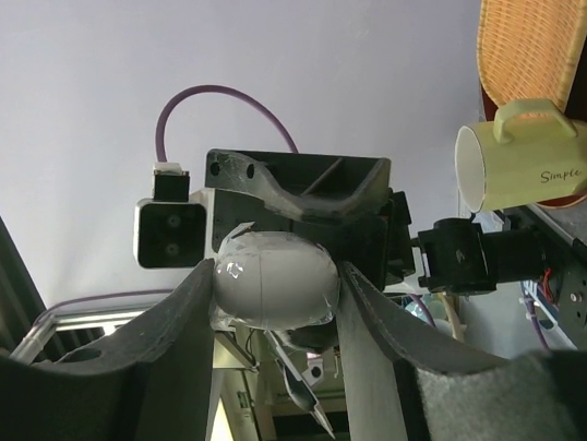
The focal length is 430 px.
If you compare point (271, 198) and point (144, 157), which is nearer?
point (271, 198)

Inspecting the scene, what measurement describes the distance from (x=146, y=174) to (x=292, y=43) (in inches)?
14.39

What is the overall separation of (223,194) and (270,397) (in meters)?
5.769

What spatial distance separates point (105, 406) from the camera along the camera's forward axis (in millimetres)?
53

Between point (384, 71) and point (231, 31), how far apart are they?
0.871 feet

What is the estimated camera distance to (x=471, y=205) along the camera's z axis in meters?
0.412

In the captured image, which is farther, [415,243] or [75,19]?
[75,19]

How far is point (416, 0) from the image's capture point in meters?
0.667

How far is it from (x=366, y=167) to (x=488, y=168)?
20.7cm

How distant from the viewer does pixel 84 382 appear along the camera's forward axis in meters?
0.047

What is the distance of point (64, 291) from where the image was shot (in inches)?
37.18

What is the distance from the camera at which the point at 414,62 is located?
711 millimetres

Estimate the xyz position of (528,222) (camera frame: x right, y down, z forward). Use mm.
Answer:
(290, 2, 528)

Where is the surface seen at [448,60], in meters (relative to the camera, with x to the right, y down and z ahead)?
(0.261, -0.269, 0.708)

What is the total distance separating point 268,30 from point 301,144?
8.04 inches

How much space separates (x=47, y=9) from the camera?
67.6 cm

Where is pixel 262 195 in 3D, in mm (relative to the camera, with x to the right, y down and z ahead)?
(-14, -12, 198)

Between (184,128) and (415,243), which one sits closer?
(415,243)

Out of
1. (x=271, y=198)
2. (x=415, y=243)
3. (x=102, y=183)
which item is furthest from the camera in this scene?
(x=102, y=183)

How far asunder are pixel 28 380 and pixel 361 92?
2.454 ft

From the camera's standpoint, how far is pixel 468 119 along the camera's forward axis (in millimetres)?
753

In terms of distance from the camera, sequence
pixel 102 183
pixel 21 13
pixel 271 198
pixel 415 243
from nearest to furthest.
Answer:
pixel 271 198, pixel 415 243, pixel 21 13, pixel 102 183

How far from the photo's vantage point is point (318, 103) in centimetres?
74.5
